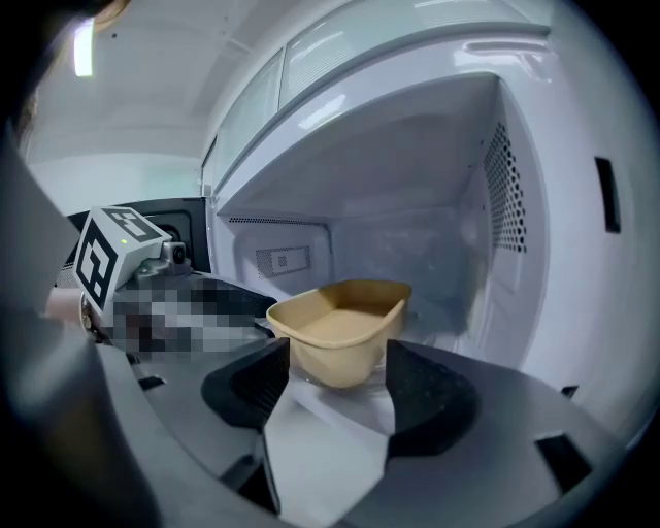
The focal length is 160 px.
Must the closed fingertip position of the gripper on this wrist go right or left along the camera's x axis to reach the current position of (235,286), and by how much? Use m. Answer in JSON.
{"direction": "left", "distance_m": 0.102}

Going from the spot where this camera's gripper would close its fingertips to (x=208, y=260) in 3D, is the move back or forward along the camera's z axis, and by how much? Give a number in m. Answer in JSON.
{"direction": "forward", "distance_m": 0.083}

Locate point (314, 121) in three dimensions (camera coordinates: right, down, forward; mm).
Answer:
(-10, -74, 64)

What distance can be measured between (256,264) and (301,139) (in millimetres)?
240

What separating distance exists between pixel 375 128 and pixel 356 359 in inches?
5.15

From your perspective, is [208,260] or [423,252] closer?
[208,260]

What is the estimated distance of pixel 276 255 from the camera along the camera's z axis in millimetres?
301

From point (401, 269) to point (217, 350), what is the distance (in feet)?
1.05

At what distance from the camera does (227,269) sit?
20.5 centimetres

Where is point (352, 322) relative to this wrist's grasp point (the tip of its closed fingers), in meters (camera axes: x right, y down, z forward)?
(0.027, 0.006, 0.048)

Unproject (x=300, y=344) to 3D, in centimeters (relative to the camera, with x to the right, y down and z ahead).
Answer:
(-2.1, 5.3, 9.4)

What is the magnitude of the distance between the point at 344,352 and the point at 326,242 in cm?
31.5

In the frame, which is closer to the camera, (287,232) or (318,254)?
(287,232)

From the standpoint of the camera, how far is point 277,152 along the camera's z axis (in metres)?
0.08

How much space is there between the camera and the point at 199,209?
17.4 centimetres

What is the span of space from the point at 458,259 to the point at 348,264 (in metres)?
0.24

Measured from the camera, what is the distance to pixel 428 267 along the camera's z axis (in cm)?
27.2

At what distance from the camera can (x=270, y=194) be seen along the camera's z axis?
0.503 ft

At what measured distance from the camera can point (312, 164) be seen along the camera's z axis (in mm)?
99

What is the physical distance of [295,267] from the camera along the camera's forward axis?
340mm

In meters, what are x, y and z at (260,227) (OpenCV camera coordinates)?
(-0.122, -0.063, 0.246)

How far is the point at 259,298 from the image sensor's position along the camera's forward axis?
0.16m

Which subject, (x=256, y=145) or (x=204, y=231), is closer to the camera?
(x=256, y=145)

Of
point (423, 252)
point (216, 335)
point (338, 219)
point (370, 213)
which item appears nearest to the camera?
point (216, 335)

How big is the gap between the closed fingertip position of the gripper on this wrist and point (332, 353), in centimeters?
2.1

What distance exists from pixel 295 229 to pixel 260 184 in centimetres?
19.3

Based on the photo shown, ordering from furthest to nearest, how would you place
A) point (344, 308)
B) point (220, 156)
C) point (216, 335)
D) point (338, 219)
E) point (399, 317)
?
point (220, 156)
point (338, 219)
point (344, 308)
point (399, 317)
point (216, 335)
